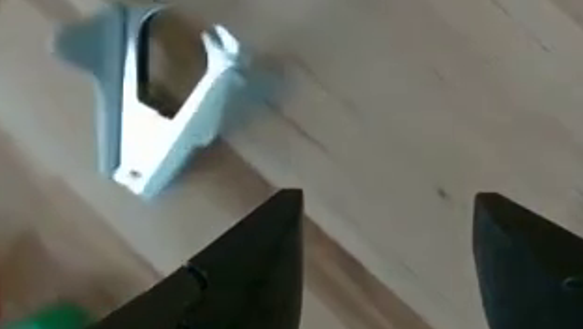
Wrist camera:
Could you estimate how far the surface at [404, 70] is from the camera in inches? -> approx. 6.5 inches
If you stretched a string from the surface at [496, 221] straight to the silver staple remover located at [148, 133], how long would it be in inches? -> approx. 4.1 inches
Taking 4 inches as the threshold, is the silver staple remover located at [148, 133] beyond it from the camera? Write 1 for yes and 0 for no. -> 1
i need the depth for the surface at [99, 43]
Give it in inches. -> approx. 6.3 inches
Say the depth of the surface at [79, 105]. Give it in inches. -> approx. 7.5 inches
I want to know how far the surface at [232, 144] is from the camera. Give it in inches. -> approx. 7.1 inches
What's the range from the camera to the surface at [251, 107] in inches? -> approx. 7.0 inches
